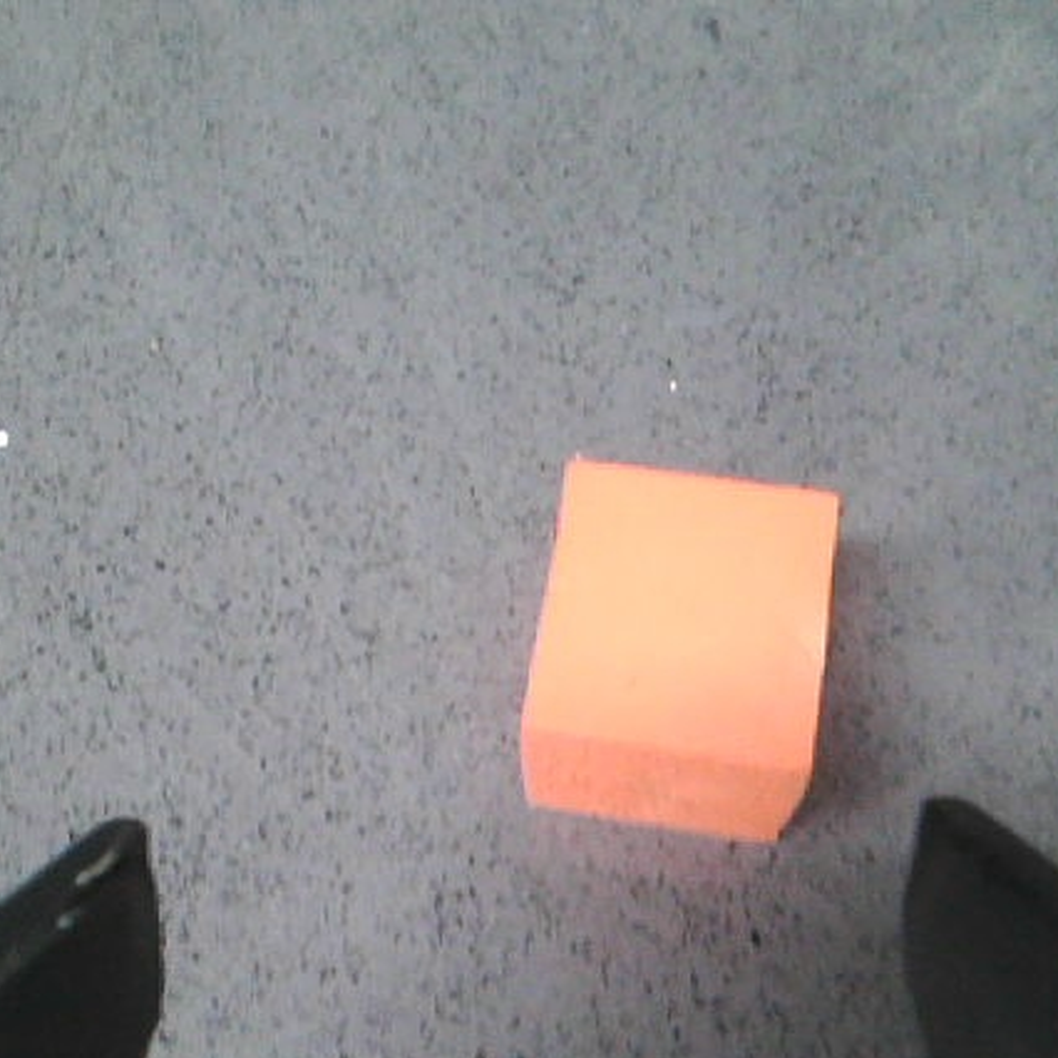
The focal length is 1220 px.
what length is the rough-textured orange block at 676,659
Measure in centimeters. Roughly 8.1 cm
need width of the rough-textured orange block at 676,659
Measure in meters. Roughly 0.058 m
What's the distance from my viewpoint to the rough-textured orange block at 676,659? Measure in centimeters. Roughly 24.8 cm
